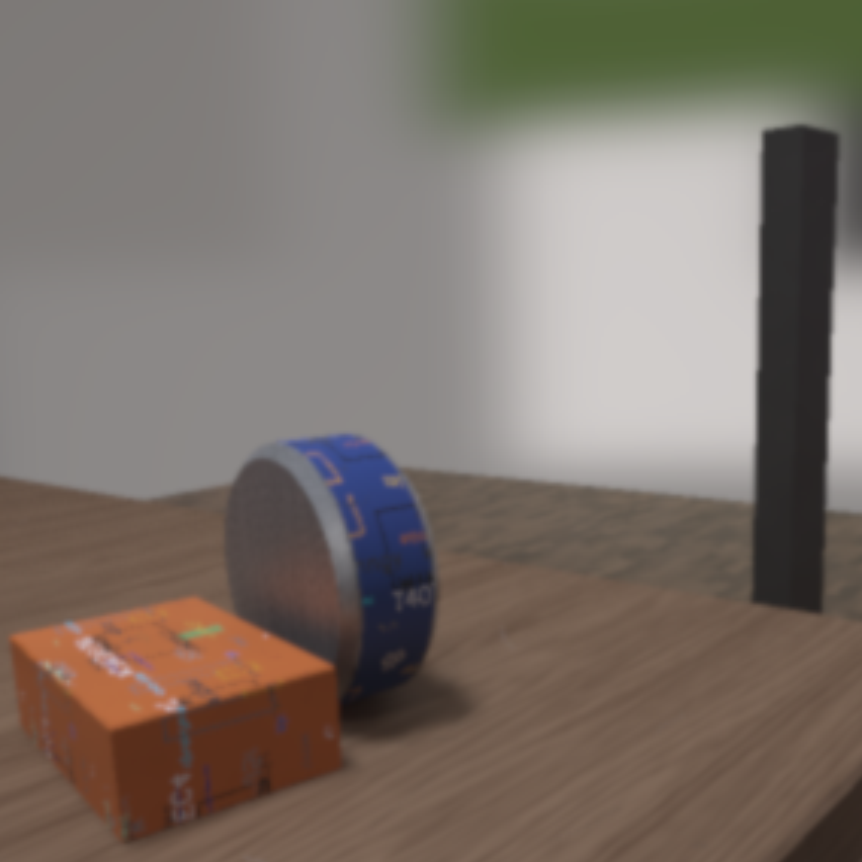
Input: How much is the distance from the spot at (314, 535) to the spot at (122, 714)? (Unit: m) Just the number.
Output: 0.075
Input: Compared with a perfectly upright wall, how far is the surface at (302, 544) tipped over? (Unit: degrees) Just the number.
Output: 0
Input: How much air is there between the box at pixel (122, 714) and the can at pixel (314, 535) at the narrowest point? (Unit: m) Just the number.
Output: 0.009
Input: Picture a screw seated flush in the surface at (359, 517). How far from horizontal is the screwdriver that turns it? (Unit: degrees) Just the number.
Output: 33
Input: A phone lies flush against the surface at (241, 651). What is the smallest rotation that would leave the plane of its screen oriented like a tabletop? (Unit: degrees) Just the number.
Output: 0
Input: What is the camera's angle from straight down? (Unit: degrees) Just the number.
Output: 83
